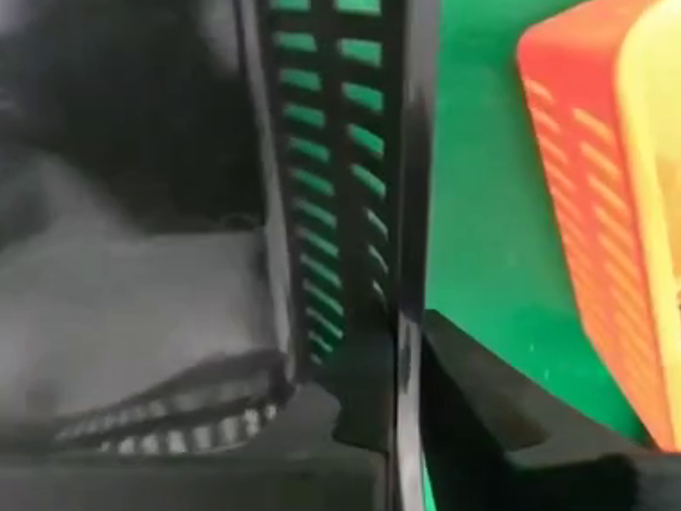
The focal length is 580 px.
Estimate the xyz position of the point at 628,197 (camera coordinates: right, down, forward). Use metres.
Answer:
(0.053, -0.011, 0.106)

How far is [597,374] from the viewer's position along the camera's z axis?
0.639ft

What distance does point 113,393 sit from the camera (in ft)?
0.54

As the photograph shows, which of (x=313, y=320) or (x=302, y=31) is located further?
(x=313, y=320)

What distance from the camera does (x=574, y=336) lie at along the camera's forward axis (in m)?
0.18

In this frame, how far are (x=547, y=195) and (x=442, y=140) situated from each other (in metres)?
0.04

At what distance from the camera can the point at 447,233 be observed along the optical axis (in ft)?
0.51

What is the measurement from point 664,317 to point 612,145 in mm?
37

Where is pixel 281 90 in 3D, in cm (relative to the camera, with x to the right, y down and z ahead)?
(-1.4, -3.9, 13.4)

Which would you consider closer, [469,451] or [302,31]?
[469,451]

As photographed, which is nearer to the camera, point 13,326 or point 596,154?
point 596,154

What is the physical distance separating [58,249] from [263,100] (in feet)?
0.21

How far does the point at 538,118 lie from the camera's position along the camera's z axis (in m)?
0.14

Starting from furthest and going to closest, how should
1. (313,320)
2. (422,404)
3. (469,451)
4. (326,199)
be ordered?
1. (313,320)
2. (326,199)
3. (422,404)
4. (469,451)

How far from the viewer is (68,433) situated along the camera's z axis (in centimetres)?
16.7

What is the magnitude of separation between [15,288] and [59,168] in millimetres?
35

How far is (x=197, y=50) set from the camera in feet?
0.43

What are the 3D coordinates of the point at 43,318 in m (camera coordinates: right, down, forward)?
(-0.078, 0.017, 0.153)

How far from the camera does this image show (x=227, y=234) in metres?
0.15

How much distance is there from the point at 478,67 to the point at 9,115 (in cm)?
11.0

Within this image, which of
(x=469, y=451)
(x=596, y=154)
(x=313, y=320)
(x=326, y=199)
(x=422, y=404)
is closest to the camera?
(x=469, y=451)

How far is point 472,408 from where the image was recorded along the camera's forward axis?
67 mm
